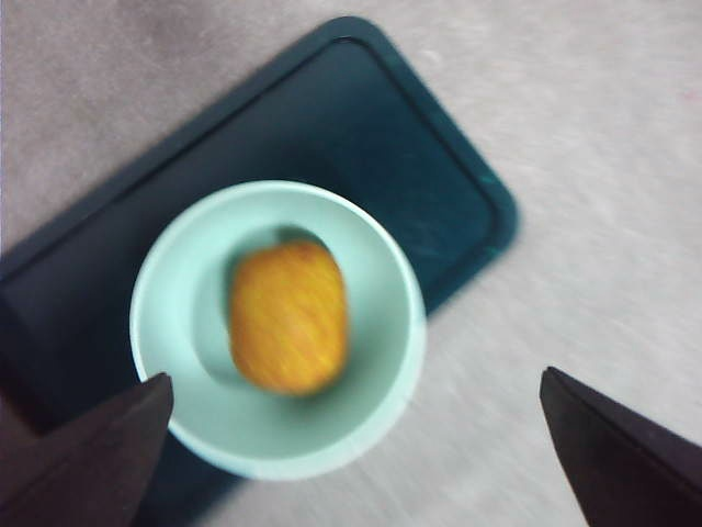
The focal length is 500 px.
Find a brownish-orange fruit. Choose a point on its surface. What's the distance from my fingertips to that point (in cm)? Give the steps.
Where the fingertips would meet: at (363, 383), depth ≈ 12.3 cm
Brownish-orange fruit: at (289, 324), depth ≈ 22.6 cm
Forward = object depth - fingertip depth = 22.6 - 12.3 = 10.3 cm
Right of the fingertips ≈ -3.3 cm
Down from the fingertips ≈ -0.2 cm
Distance = √(forward² + right² + down²) = √(10.3² + (-3.3)² + (-0.2)²) = 10.8 cm
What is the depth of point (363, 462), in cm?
27.1
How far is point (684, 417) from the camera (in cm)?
29.5
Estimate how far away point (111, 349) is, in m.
0.257
